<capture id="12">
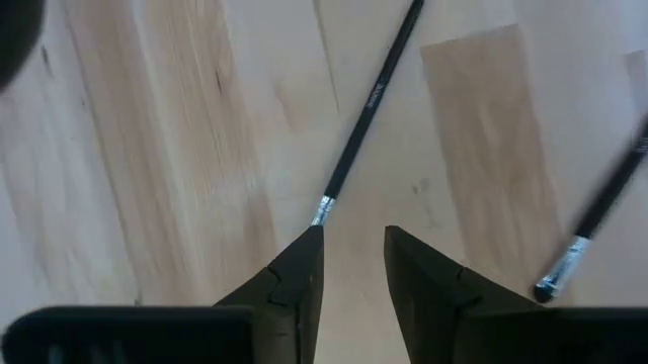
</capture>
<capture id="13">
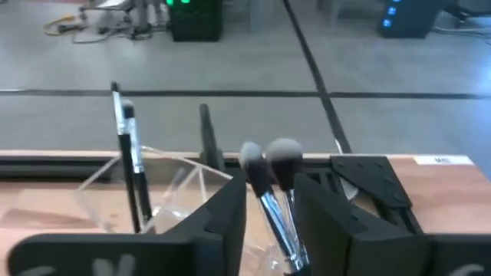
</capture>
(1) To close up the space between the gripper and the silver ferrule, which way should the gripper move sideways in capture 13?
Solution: left
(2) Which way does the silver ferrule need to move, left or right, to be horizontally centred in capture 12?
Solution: left
